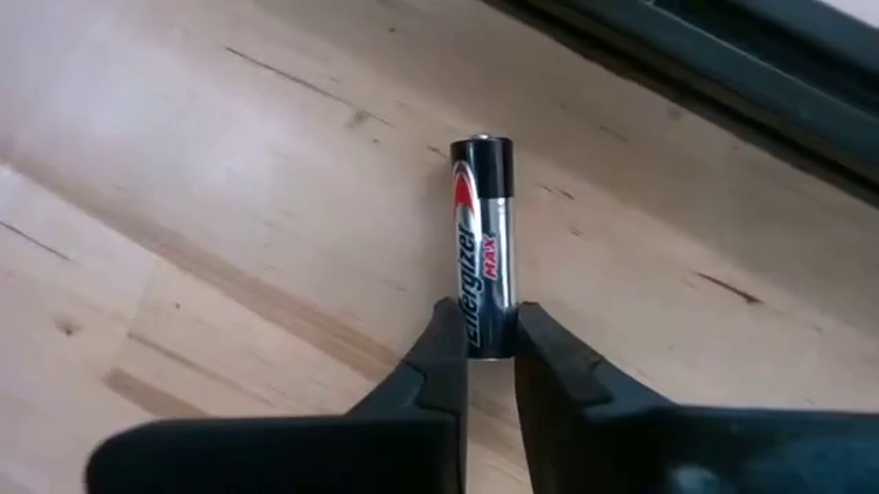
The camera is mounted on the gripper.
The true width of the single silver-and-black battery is 1.1 cm.
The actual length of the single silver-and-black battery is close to 4.4 cm.
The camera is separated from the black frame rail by 8.5 cm.
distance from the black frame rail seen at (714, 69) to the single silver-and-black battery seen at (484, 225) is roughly 5.4 cm
